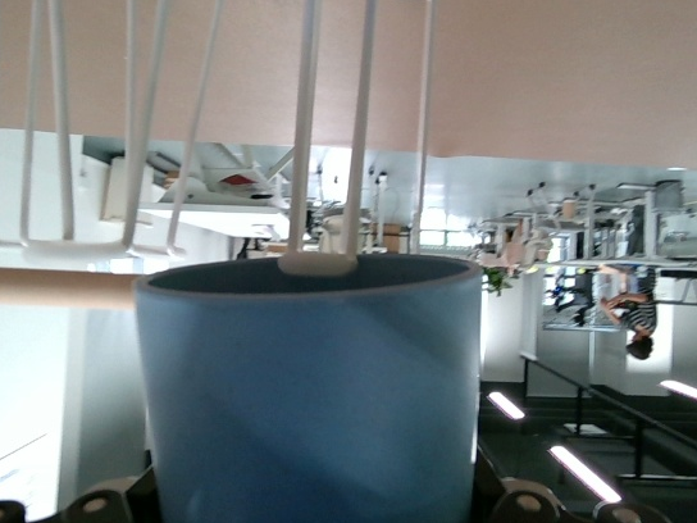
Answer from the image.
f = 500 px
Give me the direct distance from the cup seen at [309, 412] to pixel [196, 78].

39.6 centimetres

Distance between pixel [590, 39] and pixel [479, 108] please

15.4 centimetres

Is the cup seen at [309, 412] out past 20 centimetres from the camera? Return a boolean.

False

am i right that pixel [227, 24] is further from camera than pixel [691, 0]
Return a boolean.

True

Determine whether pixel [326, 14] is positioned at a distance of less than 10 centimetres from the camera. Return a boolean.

False

